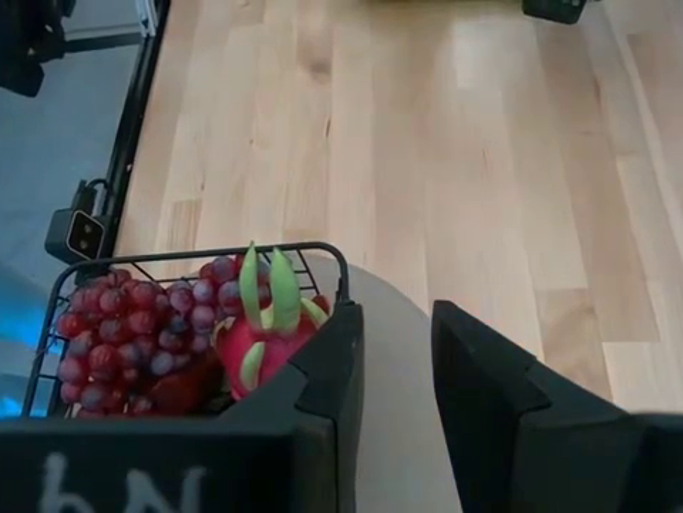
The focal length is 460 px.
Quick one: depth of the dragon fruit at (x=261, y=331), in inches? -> I'd say 11.8 in.
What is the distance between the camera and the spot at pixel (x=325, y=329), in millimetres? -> Around 91 mm.
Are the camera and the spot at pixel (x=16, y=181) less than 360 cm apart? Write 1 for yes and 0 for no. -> 1
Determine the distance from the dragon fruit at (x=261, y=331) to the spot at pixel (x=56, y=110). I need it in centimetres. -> Around 192.3 cm.
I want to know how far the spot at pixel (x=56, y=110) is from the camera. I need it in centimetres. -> 177.8 cm or so.
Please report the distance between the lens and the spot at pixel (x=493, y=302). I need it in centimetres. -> Roughly 41.4 cm from the viewpoint.
